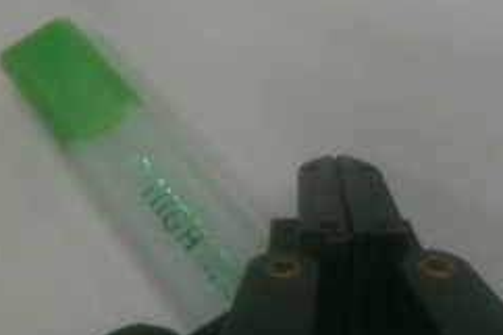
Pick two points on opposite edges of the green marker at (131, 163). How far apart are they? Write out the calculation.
True size ≈ 2.5 cm
Opposite edges: (97, 193), (169, 133)
Apparent size = sqrt((169 - 97)^2 + (193 - 133)^2) = 94 px
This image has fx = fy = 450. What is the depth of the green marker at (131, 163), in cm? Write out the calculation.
Depth = focal length * true size / apparent size = 450 * 2.5 / 94 = 12.0 cm
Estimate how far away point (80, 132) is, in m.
0.116
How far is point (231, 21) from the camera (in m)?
0.145
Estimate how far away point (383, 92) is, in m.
0.133
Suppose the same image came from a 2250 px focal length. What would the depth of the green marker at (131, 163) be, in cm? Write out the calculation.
Depth = focal length * true size / apparent size = 2250 * 2.5 / 94 = 59.8 cm
